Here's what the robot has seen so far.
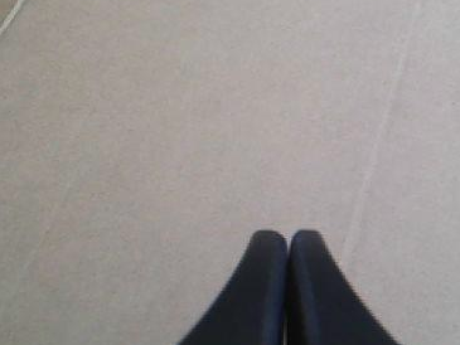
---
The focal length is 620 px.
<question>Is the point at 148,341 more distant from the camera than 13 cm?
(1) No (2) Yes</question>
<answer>2</answer>
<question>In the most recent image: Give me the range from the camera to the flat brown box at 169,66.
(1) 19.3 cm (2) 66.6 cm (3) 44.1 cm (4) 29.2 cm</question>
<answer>4</answer>
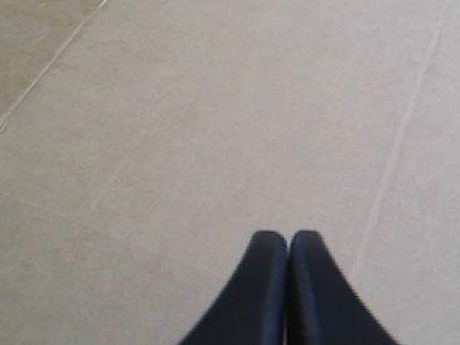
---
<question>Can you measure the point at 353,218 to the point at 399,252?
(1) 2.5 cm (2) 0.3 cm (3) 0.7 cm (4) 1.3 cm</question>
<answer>1</answer>
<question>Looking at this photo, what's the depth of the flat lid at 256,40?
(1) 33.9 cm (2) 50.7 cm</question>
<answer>1</answer>
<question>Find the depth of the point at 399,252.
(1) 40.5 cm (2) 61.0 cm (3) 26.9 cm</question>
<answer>3</answer>
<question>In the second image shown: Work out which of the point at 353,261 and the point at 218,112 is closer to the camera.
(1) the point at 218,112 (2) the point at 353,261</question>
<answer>2</answer>
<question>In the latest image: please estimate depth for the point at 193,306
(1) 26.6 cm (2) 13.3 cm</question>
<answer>1</answer>
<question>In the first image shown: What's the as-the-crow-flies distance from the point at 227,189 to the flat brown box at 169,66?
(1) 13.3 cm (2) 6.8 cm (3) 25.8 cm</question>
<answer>2</answer>
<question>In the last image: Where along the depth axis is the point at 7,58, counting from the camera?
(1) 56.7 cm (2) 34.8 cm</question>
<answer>2</answer>
